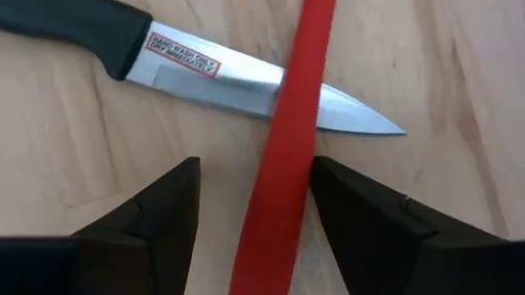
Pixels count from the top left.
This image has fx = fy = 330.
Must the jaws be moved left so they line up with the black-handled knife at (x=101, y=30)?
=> Yes
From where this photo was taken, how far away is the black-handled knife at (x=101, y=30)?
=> It's about 9.6 cm away.
